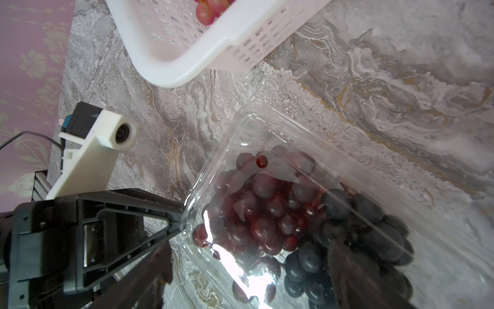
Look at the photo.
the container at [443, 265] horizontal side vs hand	right
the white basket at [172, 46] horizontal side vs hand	left
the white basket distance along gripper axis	86 mm
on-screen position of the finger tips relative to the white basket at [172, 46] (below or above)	below
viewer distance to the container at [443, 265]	134 mm
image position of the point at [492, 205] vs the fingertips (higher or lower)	higher
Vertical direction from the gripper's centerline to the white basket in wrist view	up
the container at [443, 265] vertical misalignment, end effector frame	down 46 mm
